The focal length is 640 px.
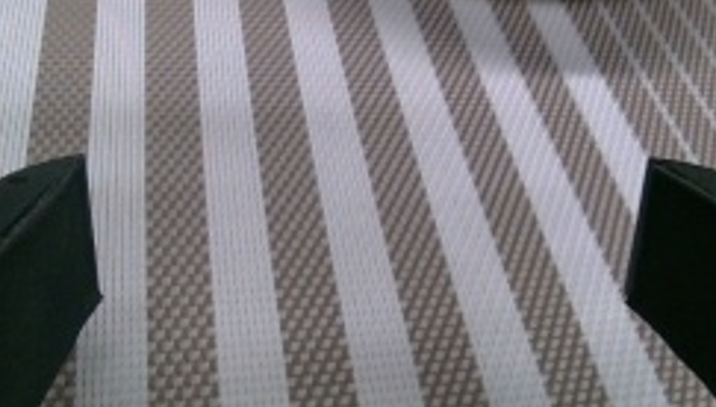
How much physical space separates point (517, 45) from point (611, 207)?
5.0cm

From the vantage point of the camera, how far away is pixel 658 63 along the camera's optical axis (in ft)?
0.572

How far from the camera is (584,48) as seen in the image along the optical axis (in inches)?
6.76

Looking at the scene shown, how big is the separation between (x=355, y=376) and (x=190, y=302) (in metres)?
0.031

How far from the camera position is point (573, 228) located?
5.45 inches

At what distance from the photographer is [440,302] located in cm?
12.3

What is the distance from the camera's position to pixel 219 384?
10.6 centimetres

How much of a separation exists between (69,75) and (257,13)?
1.87 inches

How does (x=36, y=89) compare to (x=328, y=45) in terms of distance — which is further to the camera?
(x=328, y=45)

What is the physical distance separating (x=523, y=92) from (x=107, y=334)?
109 millimetres

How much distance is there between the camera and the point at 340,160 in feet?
0.443

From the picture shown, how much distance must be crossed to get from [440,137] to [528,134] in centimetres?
2.2

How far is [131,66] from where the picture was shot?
13.7 cm

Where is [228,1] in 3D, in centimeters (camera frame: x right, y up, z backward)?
(-3.2, 5.0, -15.4)

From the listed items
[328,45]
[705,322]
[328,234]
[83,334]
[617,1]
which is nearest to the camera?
[705,322]

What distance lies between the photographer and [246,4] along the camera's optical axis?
155 millimetres

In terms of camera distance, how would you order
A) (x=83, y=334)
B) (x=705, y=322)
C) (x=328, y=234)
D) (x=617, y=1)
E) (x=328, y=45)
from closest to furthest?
(x=705, y=322) < (x=83, y=334) < (x=328, y=234) < (x=328, y=45) < (x=617, y=1)

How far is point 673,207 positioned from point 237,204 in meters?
0.075

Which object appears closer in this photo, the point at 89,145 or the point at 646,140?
the point at 89,145

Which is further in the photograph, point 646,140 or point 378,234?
point 646,140

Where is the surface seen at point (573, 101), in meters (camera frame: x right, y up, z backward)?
(0.052, 0.025, -0.160)

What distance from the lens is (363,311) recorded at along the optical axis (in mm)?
118

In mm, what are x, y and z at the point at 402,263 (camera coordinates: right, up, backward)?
(8, -11, -125)
